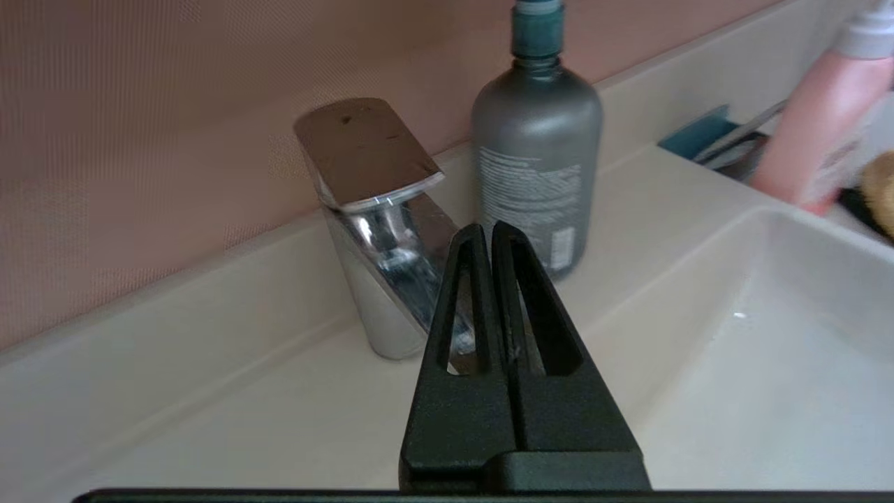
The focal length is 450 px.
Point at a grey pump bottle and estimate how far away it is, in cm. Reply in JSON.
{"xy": [536, 161], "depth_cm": 25.0}
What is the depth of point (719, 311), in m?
0.37
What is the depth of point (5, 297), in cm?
22.5
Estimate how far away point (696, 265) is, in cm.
33.4
